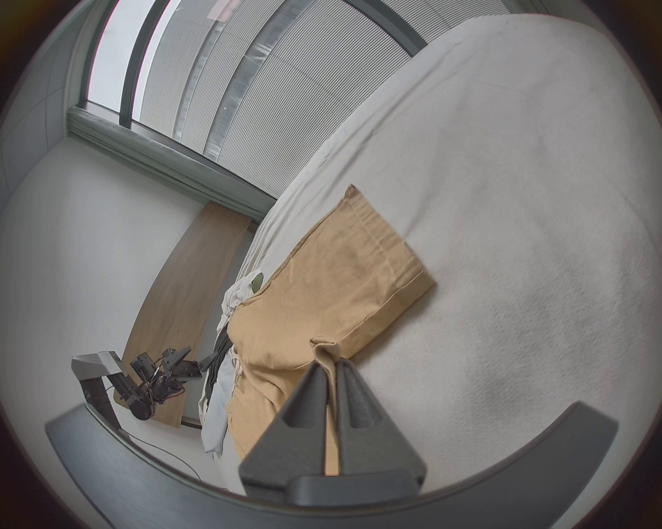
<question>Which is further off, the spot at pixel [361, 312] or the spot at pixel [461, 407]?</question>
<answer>the spot at pixel [361, 312]</answer>
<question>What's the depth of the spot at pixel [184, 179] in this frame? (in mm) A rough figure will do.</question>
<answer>1027 mm</answer>
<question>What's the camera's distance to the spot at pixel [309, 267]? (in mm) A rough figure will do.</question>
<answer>288 mm</answer>
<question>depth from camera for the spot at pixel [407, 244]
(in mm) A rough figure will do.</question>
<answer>150 mm</answer>
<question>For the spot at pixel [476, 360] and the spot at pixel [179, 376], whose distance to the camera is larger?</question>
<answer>the spot at pixel [179, 376]</answer>
